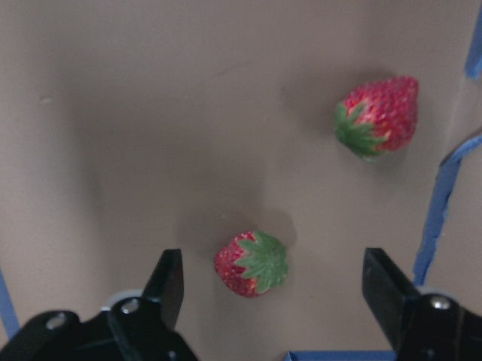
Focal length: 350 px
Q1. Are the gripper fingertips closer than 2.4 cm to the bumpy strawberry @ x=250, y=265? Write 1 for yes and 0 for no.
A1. 1

